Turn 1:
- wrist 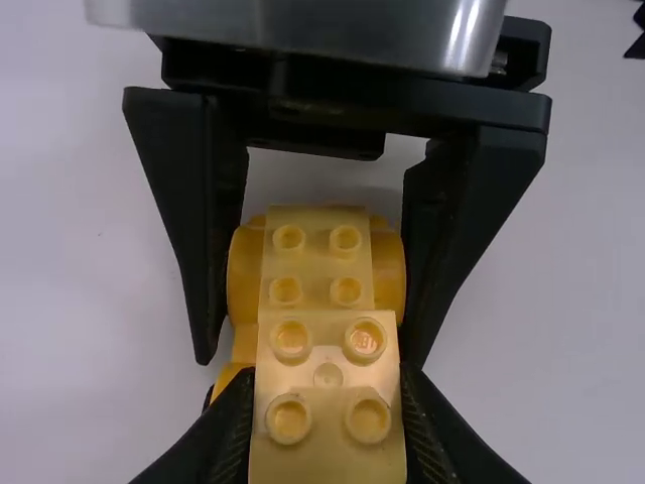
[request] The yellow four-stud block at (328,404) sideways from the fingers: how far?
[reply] left 0.001 m
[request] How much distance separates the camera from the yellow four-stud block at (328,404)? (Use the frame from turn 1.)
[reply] 0.083 m
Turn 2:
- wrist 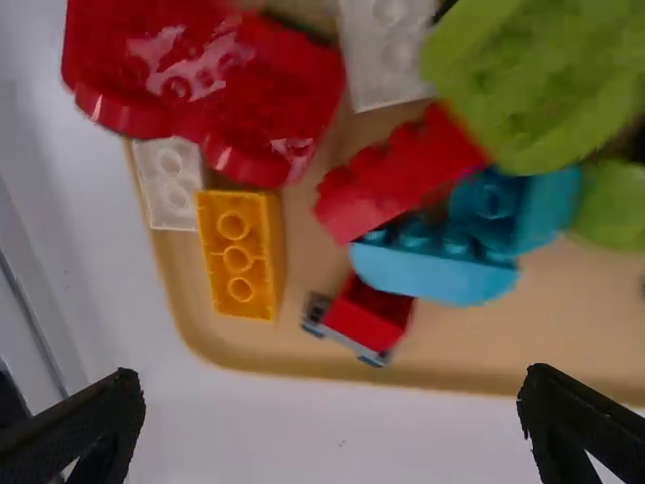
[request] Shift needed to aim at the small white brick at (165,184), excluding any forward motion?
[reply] left 0.078 m and up 0.018 m
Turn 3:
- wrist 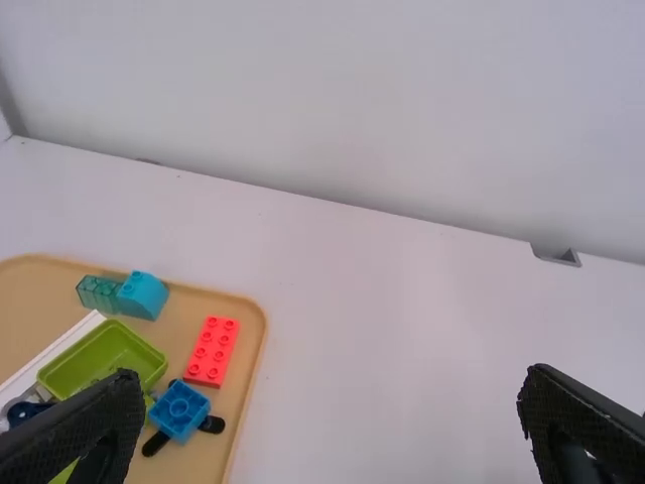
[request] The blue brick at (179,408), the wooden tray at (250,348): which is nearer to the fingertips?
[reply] the blue brick
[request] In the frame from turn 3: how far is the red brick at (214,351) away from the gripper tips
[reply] 0.276 m
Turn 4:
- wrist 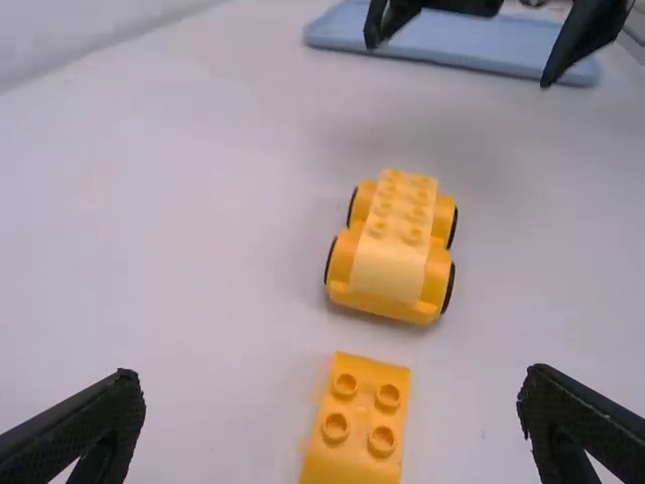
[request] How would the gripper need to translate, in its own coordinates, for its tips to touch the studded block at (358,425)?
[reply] right 0.009 m, down 0.044 m and forward 0.026 m
